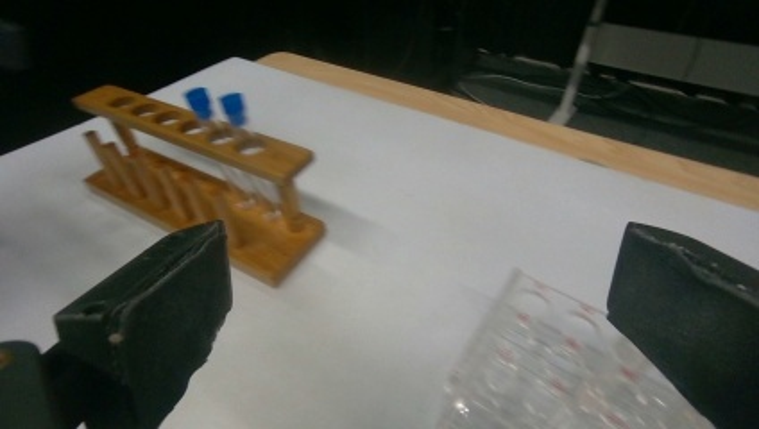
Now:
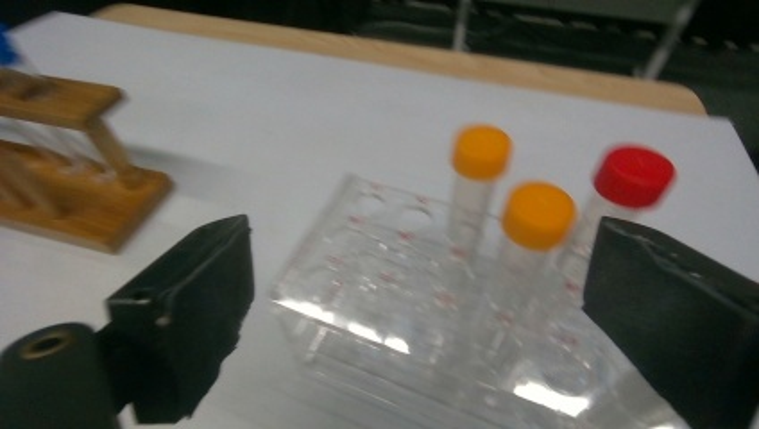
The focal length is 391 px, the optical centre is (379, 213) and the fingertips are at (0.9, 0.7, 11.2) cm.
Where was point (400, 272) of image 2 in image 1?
[568, 380]
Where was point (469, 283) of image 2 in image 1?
[640, 408]
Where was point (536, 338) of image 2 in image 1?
out of view
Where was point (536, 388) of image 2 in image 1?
out of view
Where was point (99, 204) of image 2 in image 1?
[267, 240]
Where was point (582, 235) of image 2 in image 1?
out of view
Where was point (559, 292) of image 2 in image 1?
out of view
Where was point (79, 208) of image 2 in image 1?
[253, 241]
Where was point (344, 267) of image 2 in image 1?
[514, 364]
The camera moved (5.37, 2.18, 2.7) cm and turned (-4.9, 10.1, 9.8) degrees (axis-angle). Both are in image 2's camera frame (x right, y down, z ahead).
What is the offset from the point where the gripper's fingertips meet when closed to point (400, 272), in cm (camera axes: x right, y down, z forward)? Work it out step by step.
In image 1: (568, 380)
Lens distortion: small
With the camera's turn undone = (568, 380) rotated by (4.9, -10.1, -9.8) degrees = (505, 307)
Shift in x = 505 - 400 = 105 px
Pixels from centre = 505 - 379 = 126 px
Depth = (focal length * move right - pixels from centre * move ahead) / shift = (391 * 5.37 - 126 * 2.7) / 105 = (2099.67 - 340.2) / 105 = 1759.47 / 105 = 16.8 cm
Right of the camera = (x - centre x) * depth / focal length = (400 - 379) * 16.8 / 391 = 0.9 cm
Down from the camera = (y - centre y) * depth / focal length = (272 - 213) * 16.8 / 391 = 2.5 cm
From the fingertips = (right, down, depth) - fingertips = (0.9, 2.5, 16.8) - (0.9, 0.7, 11.2) = (0.0, 1.8, 5.6) cm
Would closing now pinch that exact spot? no
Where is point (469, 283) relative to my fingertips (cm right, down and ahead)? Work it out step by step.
In image 1: (640, 408)
Lens distortion: small
With the camera's turn undone = (640, 408) rotated by (4.9, -10.1, -9.8) degrees = (566, 316)
Shift in x = 566 - 469 = 97 px
Pixels from centre = 566 - 379 = 187 px
Depth = (focal length * move right - pixels from centre * move ahead) / shift = (391 * 5.37 - 187 * 2.7) / 97 = (2099.67 - 504.9) / 97 = 1594.77 / 97 = 16.4 cm
Right of the camera = (x - centre x) * depth / focal length = (469 - 379) * 16.4 / 391 = 3.8 cm
Down from the camera = (y - centre y) * depth / focal length = (283 - 213) * 16.4 / 391 = 2.9 cm
From the fingertips = (right, down, depth) - fingertips = (3.8, 2.9, 16.4) - (0.9, 0.7, 11.2) = (2.9, 2.2, 5.2) cm
Would closing now pinch that exact spot? no
